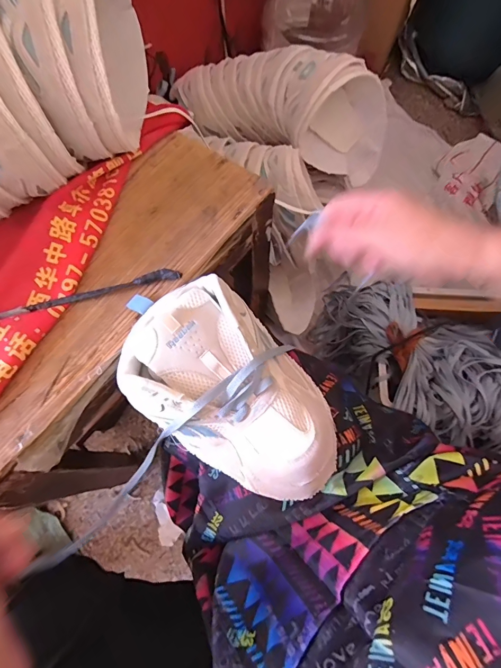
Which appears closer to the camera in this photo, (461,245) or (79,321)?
(461,245)

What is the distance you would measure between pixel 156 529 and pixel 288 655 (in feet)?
1.769

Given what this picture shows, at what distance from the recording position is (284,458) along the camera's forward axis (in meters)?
0.313

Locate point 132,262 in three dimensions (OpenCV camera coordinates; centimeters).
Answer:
(-12.1, -7.3, 37.7)

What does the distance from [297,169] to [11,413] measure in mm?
499

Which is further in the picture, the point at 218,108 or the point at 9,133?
the point at 218,108

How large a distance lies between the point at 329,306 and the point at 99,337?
1.787ft

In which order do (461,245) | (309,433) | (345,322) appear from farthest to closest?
(345,322), (309,433), (461,245)

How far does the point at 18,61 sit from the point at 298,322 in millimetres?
531

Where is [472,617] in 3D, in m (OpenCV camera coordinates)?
(0.100, 0.127, 0.165)

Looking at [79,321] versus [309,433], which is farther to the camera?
[79,321]

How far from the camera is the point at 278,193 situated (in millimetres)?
579

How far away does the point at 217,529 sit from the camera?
1.220ft

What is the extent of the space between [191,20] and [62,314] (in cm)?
63.3

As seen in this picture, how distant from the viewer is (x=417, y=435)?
400mm

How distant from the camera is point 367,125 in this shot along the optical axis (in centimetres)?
67.3

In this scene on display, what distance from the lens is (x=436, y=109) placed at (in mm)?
1066

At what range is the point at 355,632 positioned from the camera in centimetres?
22.1

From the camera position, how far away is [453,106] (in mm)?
1054

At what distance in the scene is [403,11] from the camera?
2.836 feet

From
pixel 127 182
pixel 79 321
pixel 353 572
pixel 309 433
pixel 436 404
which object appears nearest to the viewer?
pixel 353 572

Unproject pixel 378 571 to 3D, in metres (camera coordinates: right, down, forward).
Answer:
(0.085, 0.156, 0.242)

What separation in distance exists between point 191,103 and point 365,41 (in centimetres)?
57.4
